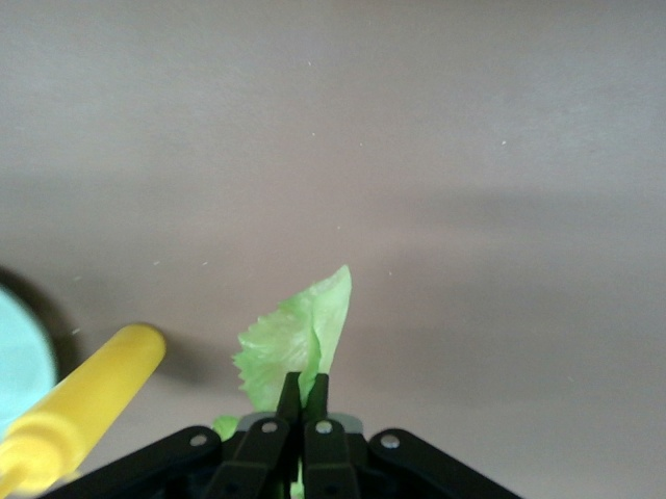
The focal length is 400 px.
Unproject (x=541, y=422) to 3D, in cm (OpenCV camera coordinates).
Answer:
(21.2, 17.7, 41.1)

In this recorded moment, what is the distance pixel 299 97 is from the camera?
324 mm

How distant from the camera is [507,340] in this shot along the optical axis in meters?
0.39

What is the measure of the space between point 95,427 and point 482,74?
0.39 m

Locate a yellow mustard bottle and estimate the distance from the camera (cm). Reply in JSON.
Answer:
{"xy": [81, 404], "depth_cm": 26.3}

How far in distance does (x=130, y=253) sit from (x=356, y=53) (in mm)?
256

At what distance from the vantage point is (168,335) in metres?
0.38

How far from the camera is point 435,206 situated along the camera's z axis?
1.146 feet

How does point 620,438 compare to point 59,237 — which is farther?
point 620,438

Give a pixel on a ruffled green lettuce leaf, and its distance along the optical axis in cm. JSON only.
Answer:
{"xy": [305, 331], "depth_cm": 17.1}

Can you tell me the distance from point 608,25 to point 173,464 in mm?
406

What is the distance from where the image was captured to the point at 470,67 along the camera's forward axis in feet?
1.05

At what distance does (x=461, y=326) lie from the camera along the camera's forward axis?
380 millimetres

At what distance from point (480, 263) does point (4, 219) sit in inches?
16.51

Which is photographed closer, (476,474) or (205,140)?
(476,474)

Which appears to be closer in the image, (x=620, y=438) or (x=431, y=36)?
(x=431, y=36)

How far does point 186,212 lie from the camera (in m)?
0.35

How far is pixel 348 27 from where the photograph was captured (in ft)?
1.02

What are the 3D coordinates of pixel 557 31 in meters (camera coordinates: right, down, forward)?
(0.175, -0.174, 0.315)
